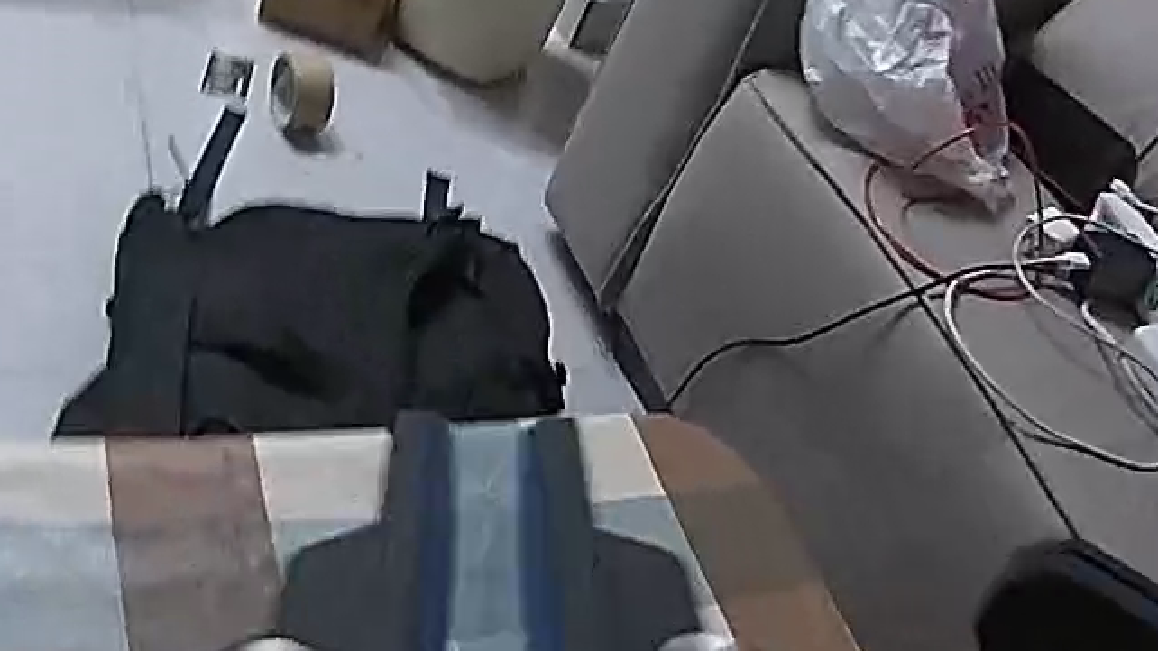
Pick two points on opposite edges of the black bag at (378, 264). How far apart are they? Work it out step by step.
True size ~ 36.3 cm
Endpoints: (111, 275), (524, 259)
Apparent size = sqrt((524 - 111)**2 + (275 - 259)**2) = 413 px
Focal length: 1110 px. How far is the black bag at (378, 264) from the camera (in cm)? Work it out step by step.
Depth = focal length * true size / apparent size = 1110 * 36.3 / 413 = 97.6 cm
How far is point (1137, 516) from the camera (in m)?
0.608
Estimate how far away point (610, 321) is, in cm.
115.1
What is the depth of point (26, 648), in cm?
35.3
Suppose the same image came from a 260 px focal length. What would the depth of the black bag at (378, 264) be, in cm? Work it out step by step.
Depth = focal length * true size / apparent size = 260 * 36.3 / 413 = 22.9 cm
